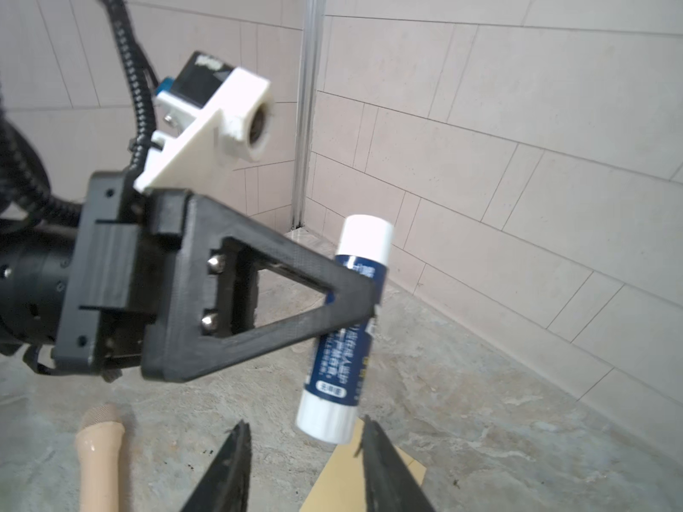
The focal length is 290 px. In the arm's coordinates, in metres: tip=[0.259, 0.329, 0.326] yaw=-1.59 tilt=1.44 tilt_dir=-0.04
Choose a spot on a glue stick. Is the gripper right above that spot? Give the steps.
Glue stick: at (330, 397)
Where the gripper would land: below the picture
Gap right in the picture ~ 0.013 m
Gap up in the picture ~ 0.021 m
Picture right, in the arm's axes = (cos(yaw), sin(yaw)) = (cos(-1.59), sin(-1.59)) = (-0.019, -1.000)
Picture up, in the arm's axes = (-sin(yaw), cos(yaw)) = (1.000, -0.019)
Move = gap right * picture right + gap up * picture up = 0.013 * (-0.019, -1.000) + 0.021 * (1.000, -0.019) = (0.021, -0.013) m
Target = tip + move = (0.259, 0.329) + (0.021, -0.013) = (0.280, 0.316) m
Distance to move = sqrt(0.021**2 + (-0.013)**2) = 0.025 m
Lined up (within 0.02 m)? 0.025 >= 0.02, so no
